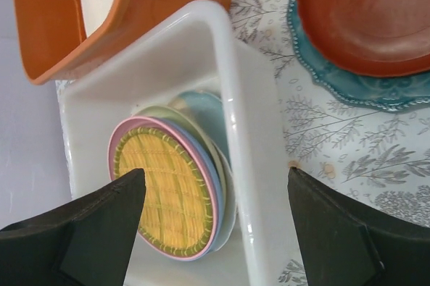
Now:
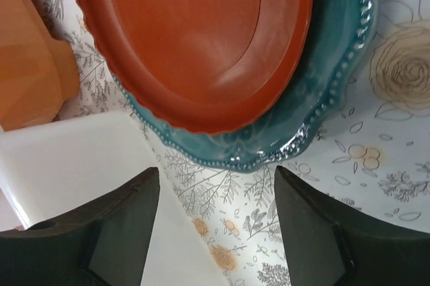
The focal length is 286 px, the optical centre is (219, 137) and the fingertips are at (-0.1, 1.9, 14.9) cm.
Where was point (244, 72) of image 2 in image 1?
[423, 39]
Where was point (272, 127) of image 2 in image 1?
out of view
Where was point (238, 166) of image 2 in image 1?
[386, 106]
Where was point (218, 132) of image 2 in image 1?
[383, 75]
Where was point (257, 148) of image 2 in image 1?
[415, 93]
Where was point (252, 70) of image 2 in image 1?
out of view
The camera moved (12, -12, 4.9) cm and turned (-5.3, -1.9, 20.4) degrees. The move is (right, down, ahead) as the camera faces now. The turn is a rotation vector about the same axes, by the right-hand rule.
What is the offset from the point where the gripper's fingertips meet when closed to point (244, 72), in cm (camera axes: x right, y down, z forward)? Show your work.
In image 1: (423, 39)
Lens distortion: small
With the camera's turn undone = (423, 39) rotated by (5.3, 1.9, -20.4) degrees = (392, -67)
Shift in x = 392 - 244 = 148 px
Pixels from centre = 392 - 219 = 173 px
Depth = (focal length * move right - pixels from centre * move ahead) / shift = (286 * 12 - 173 * 4.9) / 148 = (3432 - 847.7) / 148 = 2584.3 / 148 = 17.5 cm
Right of the camera = (x - centre x) * depth / focal length = (244 - 219) * 17.5 / 286 = 1.5 cm
Down from the camera = (y - centre y) * depth / focal length = (72 - 137) * 17.5 / 286 = -4.0 cm
From the fingertips = (right, down, depth) - fingertips = (1.5, -4.0, 17.5) - (-0.1, 1.9, 14.9) = (1.6, -5.9, 2.6) cm
Is that point where the fingertips would close? no
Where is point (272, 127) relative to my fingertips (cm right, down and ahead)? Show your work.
In image 1: out of view, so can't triangulate
Estimated depth ~ 16.4 cm
Right of the camera = (x - centre x) * depth / focal length = (272 - 219) * 16.4 / 286 = 3.0 cm
Down from the camera = (y - centre y) * depth / focal length = (127 - 137) * 16.4 / 286 = -0.6 cm
From the fingertips = (right, down, depth) - fingertips = (3.0, -0.6, 16.4) - (-0.1, 1.9, 14.9) = (3.1, -2.5, 1.5) cm
Is that point where the fingertips would close? no
